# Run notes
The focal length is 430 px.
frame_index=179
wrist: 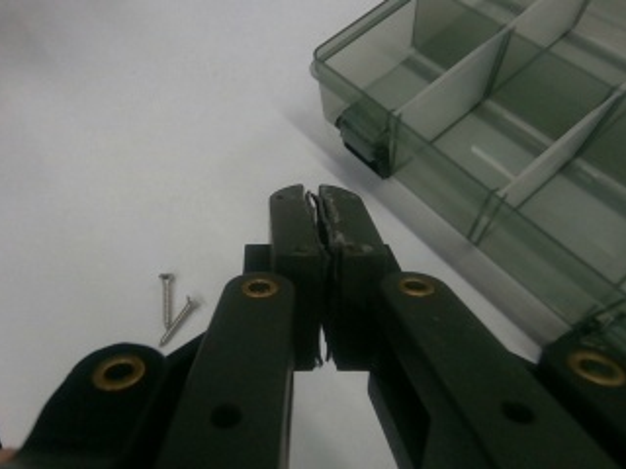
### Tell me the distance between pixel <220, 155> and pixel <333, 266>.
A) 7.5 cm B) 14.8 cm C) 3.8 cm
B

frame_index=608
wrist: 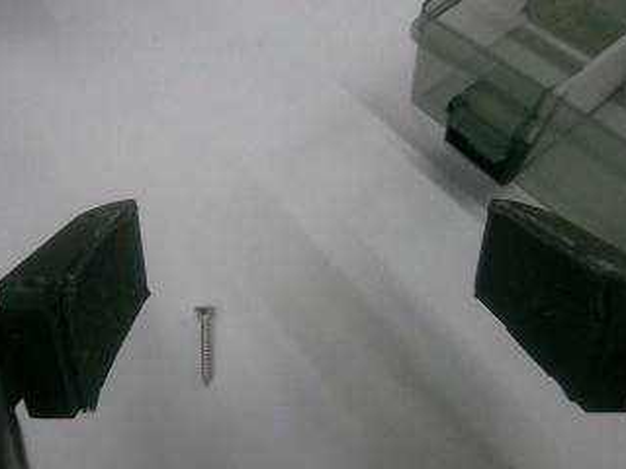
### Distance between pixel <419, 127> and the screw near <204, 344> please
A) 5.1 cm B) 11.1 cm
B

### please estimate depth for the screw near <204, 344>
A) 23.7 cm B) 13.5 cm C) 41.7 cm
B

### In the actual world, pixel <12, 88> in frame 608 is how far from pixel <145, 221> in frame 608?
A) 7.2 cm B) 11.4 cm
B

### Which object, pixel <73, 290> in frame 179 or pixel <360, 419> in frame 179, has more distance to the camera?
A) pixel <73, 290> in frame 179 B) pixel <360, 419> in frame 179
A

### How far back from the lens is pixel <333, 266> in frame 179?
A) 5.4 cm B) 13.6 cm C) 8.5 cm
C

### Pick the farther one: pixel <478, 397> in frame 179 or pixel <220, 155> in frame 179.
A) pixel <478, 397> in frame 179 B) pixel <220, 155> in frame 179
B

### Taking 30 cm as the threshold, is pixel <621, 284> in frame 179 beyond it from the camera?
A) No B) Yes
A

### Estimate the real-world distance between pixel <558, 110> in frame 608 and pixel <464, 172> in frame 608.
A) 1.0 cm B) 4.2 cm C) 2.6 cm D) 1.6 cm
B

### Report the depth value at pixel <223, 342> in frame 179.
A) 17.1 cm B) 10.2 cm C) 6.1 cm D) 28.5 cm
C

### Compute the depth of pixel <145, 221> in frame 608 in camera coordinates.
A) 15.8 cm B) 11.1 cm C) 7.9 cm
A

